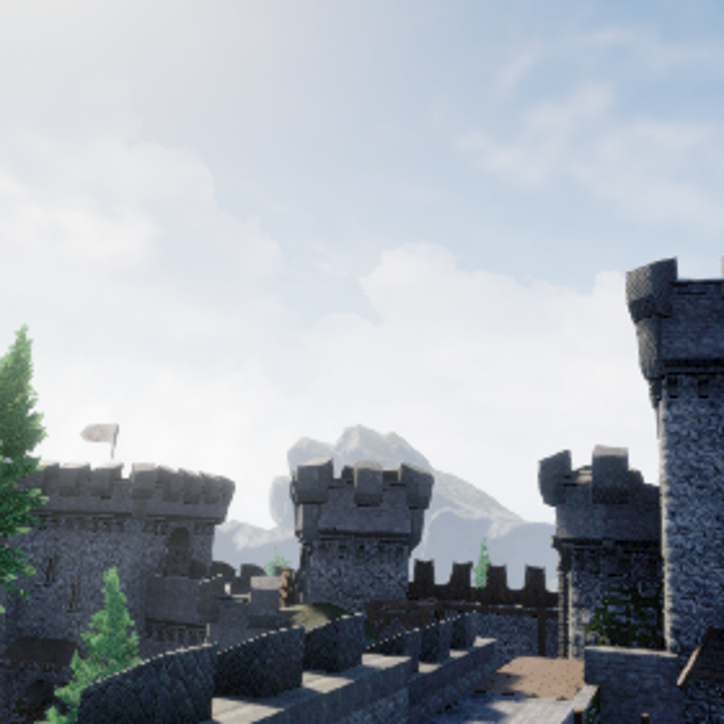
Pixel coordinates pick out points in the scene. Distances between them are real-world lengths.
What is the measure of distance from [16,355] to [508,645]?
87.3 feet

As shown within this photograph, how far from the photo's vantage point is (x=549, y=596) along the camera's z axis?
141ft

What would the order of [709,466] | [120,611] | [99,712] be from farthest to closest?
[120,611] → [709,466] → [99,712]

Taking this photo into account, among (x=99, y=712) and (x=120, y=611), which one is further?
(x=120, y=611)

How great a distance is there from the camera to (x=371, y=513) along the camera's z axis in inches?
1708

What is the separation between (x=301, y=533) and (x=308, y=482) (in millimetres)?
4842

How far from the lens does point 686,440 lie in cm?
2709

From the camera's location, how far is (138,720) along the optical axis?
11510 mm

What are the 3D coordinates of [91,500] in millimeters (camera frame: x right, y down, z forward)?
(-17261, 8733, 57330)

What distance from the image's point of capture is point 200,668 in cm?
1230

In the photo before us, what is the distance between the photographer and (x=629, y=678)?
26319 mm

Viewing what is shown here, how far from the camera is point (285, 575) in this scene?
48281mm

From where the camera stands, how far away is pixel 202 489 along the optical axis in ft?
205

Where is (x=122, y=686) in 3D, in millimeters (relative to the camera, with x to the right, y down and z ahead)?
(-3048, 4188, 11693)

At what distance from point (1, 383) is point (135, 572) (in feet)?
85.0

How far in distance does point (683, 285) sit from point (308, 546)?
2425cm

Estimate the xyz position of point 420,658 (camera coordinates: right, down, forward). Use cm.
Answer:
(172, 793, 2324)

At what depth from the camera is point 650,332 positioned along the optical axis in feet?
91.1

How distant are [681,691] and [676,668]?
0.66 metres

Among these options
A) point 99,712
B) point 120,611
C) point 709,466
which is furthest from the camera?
point 120,611

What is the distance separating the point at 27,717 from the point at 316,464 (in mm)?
28409

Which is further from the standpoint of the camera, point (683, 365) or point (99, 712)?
point (683, 365)
